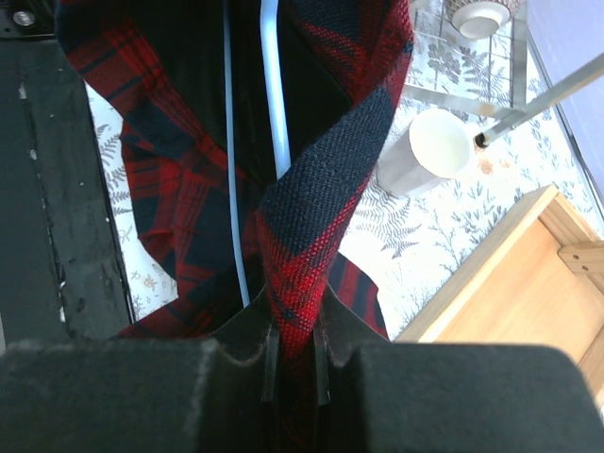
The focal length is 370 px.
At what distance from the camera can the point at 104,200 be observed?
42.4 centimetres

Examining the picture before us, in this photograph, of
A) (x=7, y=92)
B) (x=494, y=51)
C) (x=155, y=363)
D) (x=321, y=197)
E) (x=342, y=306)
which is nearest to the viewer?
(x=155, y=363)

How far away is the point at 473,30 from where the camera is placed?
1.722ft

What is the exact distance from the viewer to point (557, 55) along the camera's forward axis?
63.7cm

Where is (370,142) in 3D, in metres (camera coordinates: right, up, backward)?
(0.015, 0.020, -0.084)

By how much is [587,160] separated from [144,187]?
705 mm

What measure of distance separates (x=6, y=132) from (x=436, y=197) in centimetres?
54.2

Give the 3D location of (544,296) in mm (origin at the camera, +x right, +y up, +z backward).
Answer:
(352, -96, -534)

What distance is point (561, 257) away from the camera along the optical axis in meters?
0.553

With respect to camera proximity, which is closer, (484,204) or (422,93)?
(422,93)

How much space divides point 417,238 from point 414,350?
498 millimetres

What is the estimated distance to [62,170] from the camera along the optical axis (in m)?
0.418

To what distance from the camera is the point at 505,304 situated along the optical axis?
20.30 inches

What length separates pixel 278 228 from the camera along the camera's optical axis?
8.3cm

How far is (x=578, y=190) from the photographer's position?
601 mm

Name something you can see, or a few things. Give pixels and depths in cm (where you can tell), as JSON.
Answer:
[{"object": "light blue wire hanger", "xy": [274, 85]}, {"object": "plaid shirt", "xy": [311, 217], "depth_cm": 8.1}]

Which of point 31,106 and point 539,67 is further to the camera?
point 539,67

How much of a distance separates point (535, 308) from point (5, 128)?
0.715 meters
